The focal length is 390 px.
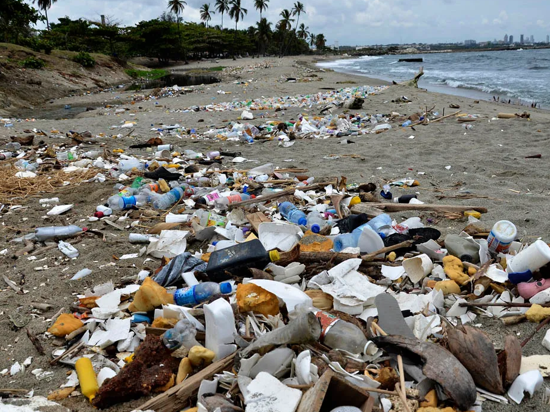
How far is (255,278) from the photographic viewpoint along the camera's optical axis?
2525mm

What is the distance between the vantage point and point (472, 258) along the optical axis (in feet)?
8.75

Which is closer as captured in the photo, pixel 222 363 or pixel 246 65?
pixel 222 363

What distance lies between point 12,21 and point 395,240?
20.8 m

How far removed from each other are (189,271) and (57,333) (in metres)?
0.84

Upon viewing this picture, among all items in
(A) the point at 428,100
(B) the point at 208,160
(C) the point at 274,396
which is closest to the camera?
(C) the point at 274,396

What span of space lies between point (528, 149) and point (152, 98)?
47.1 ft

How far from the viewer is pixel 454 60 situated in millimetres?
47044

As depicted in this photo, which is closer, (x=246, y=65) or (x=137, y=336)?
(x=137, y=336)

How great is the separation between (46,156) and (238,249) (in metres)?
5.11

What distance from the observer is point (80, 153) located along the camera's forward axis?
656 centimetres

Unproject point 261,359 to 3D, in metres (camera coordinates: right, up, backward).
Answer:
(-0.06, -0.68, -1.73)

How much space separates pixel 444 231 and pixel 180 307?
2.29m

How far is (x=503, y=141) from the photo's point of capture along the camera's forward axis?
6.44m

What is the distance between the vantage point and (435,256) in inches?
106

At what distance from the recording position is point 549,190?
4219 mm

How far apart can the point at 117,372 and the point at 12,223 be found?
2891 mm

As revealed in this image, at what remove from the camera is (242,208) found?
3998 mm

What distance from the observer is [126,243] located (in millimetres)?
3469

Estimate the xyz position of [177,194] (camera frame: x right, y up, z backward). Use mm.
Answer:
(-1091, 132, -4411)

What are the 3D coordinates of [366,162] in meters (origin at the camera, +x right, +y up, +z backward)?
(1.37, 0.66, -5.74)

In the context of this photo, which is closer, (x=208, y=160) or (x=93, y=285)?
(x=93, y=285)

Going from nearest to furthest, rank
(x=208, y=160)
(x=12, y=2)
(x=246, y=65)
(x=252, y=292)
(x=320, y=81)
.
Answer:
1. (x=252, y=292)
2. (x=208, y=160)
3. (x=12, y=2)
4. (x=320, y=81)
5. (x=246, y=65)
